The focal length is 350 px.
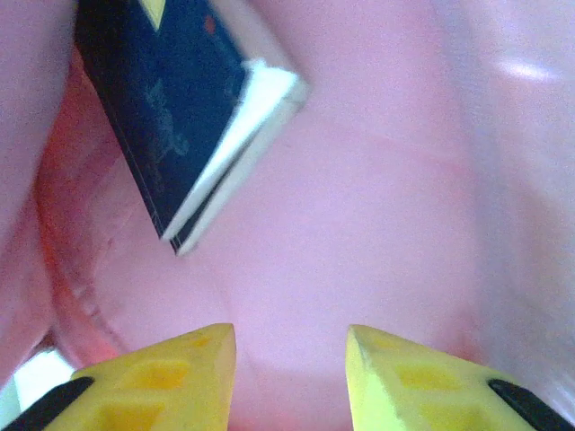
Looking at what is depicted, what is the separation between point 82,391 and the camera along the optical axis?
2.37 inches

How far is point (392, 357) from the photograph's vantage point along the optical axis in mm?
73

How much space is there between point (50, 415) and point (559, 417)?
0.078 meters

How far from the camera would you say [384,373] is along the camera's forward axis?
0.067 m

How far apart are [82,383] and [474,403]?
0.068m

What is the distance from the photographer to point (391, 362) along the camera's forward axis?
7.1cm

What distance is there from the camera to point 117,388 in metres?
0.061

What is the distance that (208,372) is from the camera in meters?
0.068

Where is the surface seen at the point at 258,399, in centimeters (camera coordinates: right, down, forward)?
(-1.5, 10.1, 19.3)

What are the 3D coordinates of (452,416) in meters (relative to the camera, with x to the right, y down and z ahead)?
(0.029, 0.035, 0.060)

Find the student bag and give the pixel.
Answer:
(386, 180)

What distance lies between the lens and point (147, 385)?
7.3cm

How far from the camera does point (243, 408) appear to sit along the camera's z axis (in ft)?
0.666
